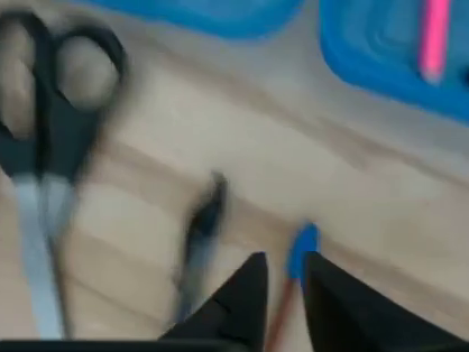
Claim one: the scissors at (40, 158) sits left of the smooth pink pencil at (434, 29). Claim two: the scissors at (40, 158) sits right of the smooth pink pencil at (434, 29). Which claim is true, the second claim or the first claim?
A: the second claim
B: the first claim
B
Is the smooth pink pencil at (434, 29) in the direction the gripper goes when it moves left in the camera image?
A: yes
B: no
B
If this photo were printed and then turned round through a full circle, which side would the scissors at (40, 158) be on, left or right?
A: left
B: right
A
